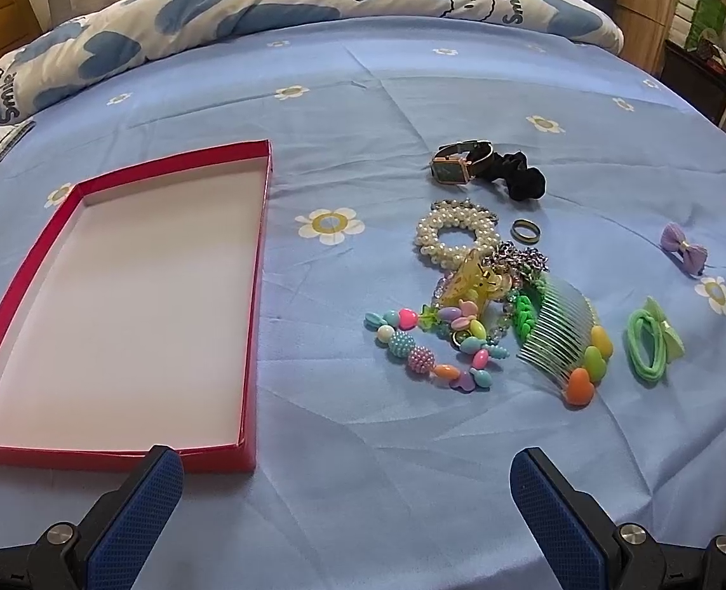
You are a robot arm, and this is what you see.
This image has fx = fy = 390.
**I'd like the distance from the camera to point (235, 583). [cm] Return JSON.**
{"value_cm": 12.4}

**How far away does point (305, 456) sit from the point where this was shot in cm? Return JSON.**
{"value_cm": 16.7}

**what is distance between point (235, 583) and point (591, 117)
[cm] Return JSON.**
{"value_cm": 65.7}

**Which is farther from the spot the photo was taken from, point (591, 117) or point (103, 541)? Return JSON.**
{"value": "point (591, 117)"}

**What's the length of the vector from point (63, 493) to point (103, 541) in cm? Return JSON.**
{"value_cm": 14.5}

**how far away is point (307, 30) from the camera in this shot
[cm] Return JSON.**
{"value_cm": 72.2}

**Camera-to-point (170, 585) range in cm? Return JSON.**
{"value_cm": 12.0}

